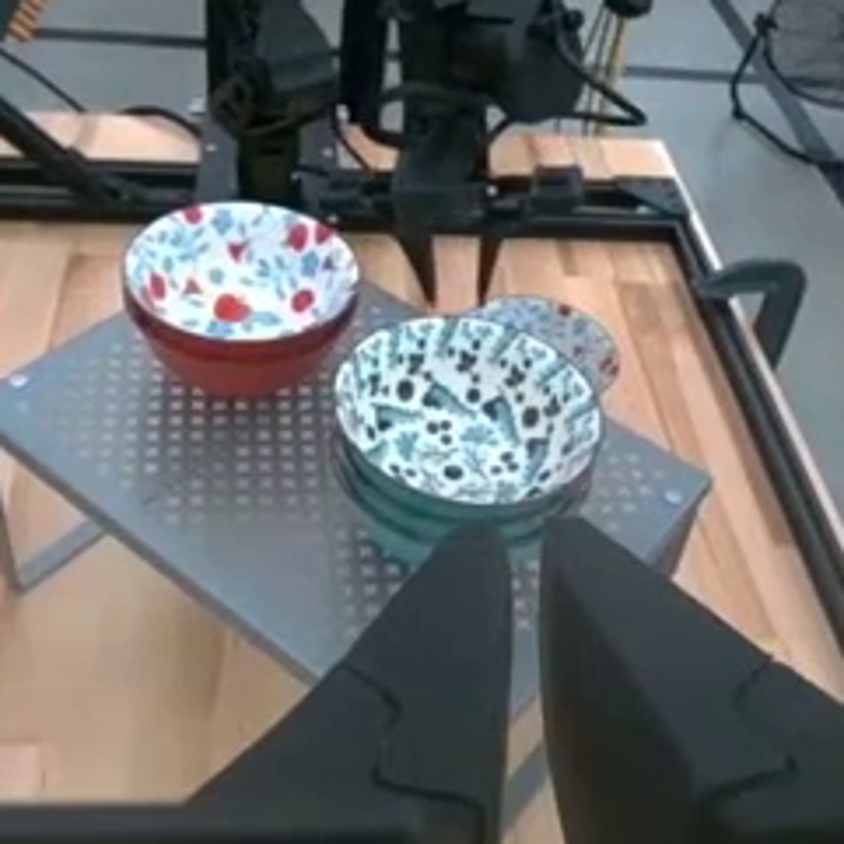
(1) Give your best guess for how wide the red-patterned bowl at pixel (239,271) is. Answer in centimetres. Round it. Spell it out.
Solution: Twelve centimetres
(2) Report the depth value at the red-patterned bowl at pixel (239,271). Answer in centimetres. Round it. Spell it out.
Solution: Fifty-eight centimetres
